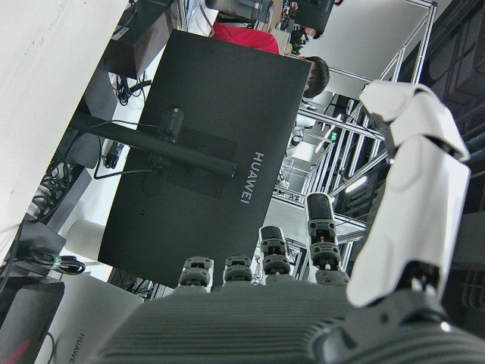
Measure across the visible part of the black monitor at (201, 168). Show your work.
True size ≈ 52.4 cm
Endpoints: (165, 284), (240, 46)
Size in pixels = √((240 - 165)² + (284 - 46)²) = 250 px
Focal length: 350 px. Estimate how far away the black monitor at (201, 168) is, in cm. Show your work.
Distance = focal length · true size / size in pixels = 350 · 52.4 / 250 = 73.4 cm
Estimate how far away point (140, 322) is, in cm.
9.7
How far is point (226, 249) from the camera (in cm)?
70.9
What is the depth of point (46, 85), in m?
0.475
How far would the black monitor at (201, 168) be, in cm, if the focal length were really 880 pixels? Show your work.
Distance = focal length · true size / size in pixels = 880 · 52.4 / 250 = 184.4 cm
